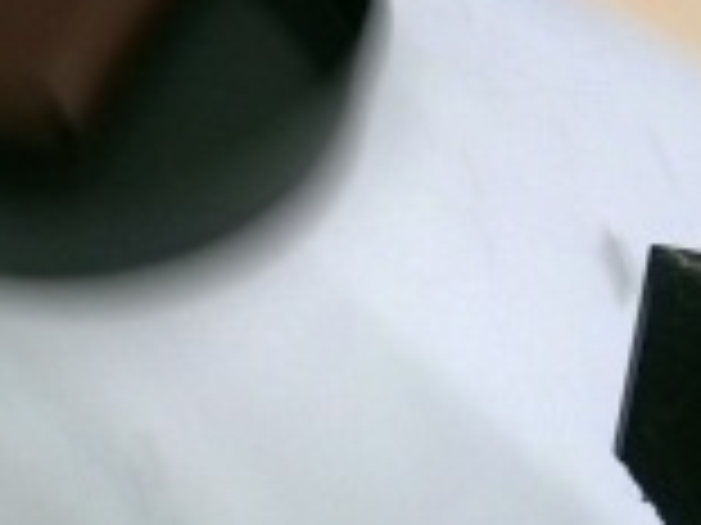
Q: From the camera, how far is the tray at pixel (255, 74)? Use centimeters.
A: ~26.4 cm.
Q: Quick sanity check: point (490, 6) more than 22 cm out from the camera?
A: Yes.
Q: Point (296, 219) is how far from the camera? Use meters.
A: ~0.246 m.
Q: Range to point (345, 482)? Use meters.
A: ~0.205 m.
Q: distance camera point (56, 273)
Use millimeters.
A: ~216 mm.
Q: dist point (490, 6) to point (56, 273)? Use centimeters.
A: ~15.7 cm.
